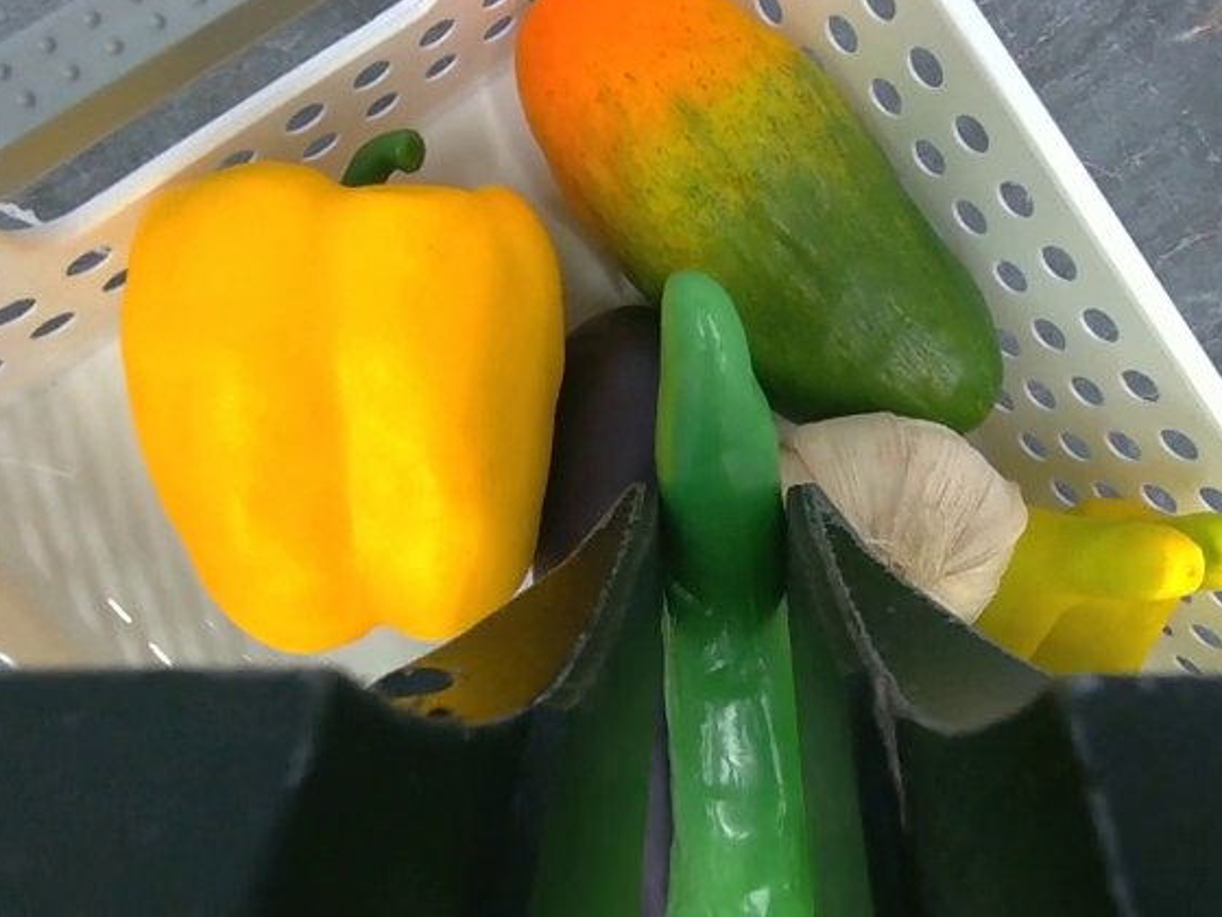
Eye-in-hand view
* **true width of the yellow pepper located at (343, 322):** 0.067 m
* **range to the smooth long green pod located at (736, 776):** 0.139 m
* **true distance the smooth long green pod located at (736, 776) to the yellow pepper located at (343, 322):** 0.092 m
